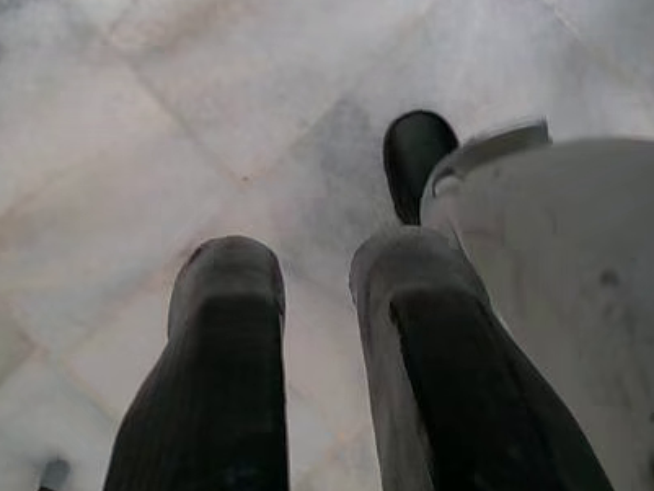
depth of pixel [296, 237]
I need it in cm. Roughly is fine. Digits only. 63
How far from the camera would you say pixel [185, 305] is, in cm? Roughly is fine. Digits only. 8
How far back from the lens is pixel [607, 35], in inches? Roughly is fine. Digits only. 23
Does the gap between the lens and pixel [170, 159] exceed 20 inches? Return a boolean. True
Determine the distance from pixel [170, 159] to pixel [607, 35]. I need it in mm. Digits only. 408
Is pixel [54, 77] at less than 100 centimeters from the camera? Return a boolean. True
